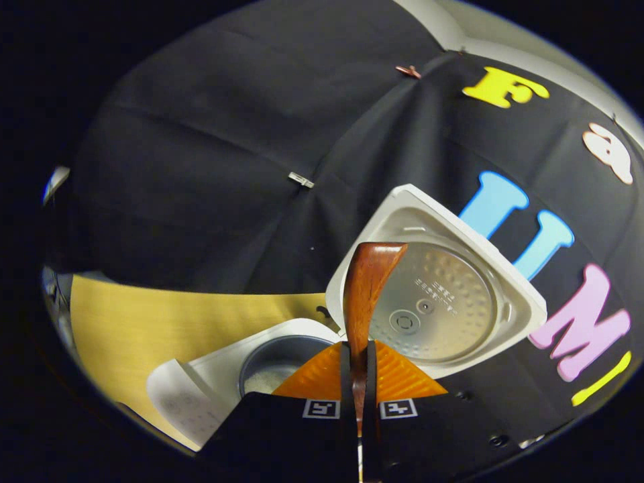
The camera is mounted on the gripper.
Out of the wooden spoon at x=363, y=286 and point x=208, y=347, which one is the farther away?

Point x=208, y=347.

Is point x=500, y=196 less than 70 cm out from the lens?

Yep.

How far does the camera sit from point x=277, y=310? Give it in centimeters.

About 51.6 cm.

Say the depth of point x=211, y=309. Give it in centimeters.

About 44.8 cm.

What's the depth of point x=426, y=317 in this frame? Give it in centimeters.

About 21.8 cm.

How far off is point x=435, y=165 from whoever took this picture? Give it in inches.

About 21.6 in.

